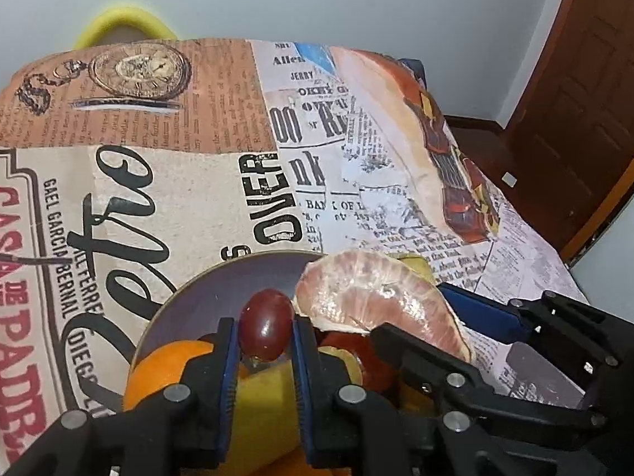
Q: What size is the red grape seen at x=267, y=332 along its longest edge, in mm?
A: Approximately 27mm
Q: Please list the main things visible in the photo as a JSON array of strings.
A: ["black gripper", "red grape", "peeled citrus piece", "orange fruit", "yellow fruit", "dark plate", "printed covering", "brown door", "wall"]
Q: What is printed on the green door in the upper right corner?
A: The door is brown, with no visible print.
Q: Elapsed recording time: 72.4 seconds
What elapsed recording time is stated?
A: The stated elapsed recording time is 72.4 seconds.
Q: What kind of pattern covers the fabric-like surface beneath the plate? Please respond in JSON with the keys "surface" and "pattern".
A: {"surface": "printed covering beneath the plate", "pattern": "newspaper-style collage of text and pictures"}
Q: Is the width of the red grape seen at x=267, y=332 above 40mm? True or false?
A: False
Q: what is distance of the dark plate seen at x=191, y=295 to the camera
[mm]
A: Approximately 205mm
